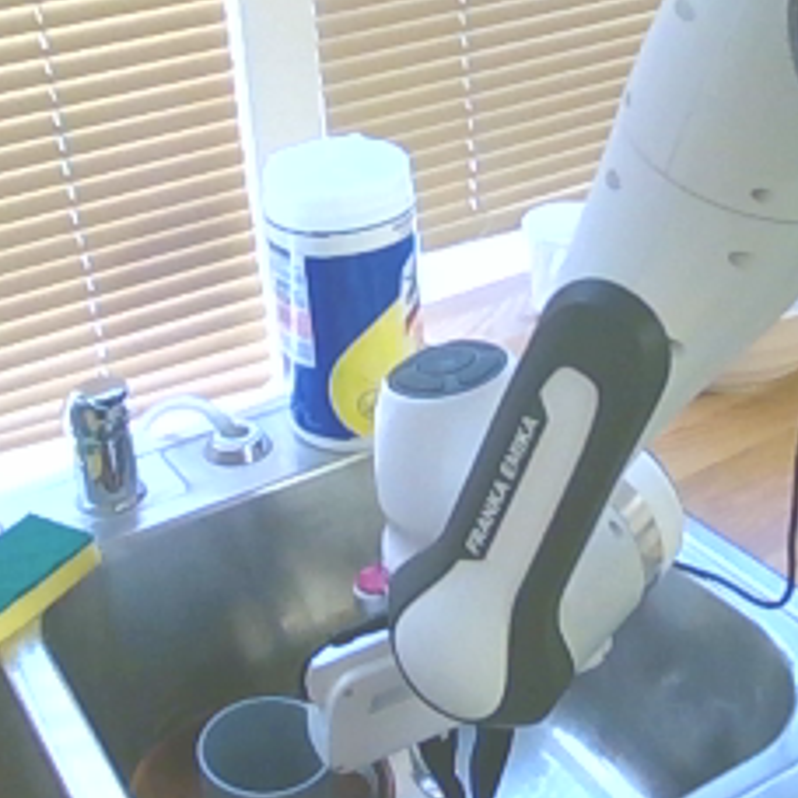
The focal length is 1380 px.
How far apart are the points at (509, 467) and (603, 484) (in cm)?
4.4
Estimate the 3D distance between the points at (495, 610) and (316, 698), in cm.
22.1
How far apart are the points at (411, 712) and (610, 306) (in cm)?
37.5
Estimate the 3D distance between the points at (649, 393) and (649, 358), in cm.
1.6
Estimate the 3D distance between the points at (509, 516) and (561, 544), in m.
0.027
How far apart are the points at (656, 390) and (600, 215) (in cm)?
7.8
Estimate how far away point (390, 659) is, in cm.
80.8
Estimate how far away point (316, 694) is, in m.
0.808
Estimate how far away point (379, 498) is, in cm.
77.9
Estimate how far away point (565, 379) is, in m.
0.585
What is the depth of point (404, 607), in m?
0.668
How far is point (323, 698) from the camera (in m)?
0.801
